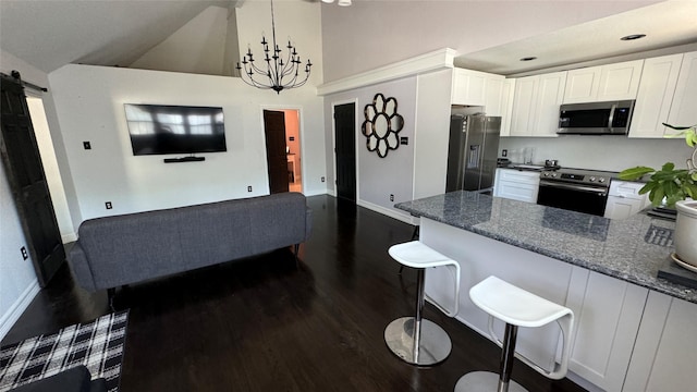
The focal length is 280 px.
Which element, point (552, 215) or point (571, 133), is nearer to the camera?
point (552, 215)

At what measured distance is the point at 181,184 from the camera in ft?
16.4

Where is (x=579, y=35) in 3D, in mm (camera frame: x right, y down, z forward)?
(2135, -1482, 2559)

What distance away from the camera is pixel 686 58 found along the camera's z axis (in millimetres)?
2727

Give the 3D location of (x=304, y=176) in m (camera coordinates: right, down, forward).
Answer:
(-0.99, -0.43, 6.23)

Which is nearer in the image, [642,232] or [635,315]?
[635,315]

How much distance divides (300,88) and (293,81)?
0.27 metres

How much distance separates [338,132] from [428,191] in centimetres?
264

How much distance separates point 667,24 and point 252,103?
214 inches

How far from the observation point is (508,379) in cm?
144

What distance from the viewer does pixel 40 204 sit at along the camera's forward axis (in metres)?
2.91

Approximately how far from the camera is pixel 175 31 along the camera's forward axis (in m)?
5.11

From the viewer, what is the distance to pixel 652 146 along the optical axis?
327 cm

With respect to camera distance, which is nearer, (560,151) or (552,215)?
(552,215)

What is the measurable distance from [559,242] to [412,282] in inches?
60.0

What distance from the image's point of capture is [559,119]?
12.0 ft

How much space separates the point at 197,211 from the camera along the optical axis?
100 inches

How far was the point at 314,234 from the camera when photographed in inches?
159

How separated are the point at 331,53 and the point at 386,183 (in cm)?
293

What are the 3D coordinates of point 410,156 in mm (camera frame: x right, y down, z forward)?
(950, -614, 4281)

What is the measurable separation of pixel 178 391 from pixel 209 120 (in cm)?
433

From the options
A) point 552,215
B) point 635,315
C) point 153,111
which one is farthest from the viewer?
point 153,111

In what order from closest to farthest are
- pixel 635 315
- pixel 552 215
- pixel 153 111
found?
pixel 635 315 < pixel 552 215 < pixel 153 111
